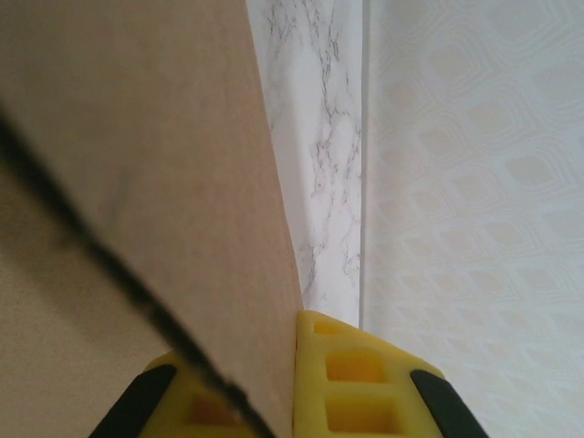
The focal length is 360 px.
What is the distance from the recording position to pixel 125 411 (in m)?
0.05

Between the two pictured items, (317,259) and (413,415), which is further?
(317,259)

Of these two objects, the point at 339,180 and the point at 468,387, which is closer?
the point at 339,180

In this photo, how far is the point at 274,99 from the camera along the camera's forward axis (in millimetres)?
211

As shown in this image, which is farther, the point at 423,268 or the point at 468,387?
the point at 468,387

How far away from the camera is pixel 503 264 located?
31.1 centimetres

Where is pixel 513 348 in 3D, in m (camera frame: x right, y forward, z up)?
(0.226, 0.359, -0.133)

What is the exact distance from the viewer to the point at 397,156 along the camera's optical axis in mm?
329

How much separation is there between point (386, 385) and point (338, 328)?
0.02 m

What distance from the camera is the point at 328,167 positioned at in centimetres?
28.4

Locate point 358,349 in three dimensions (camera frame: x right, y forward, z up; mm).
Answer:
(13, 70, -26)

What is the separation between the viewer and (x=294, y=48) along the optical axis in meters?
0.21

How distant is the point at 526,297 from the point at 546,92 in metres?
0.18

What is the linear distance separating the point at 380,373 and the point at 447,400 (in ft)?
0.04

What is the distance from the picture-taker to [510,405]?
0.42 meters

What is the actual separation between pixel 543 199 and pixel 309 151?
0.17 meters

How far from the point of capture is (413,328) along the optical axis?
0.47 metres

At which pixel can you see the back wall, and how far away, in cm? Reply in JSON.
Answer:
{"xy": [474, 182], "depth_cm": 28.7}
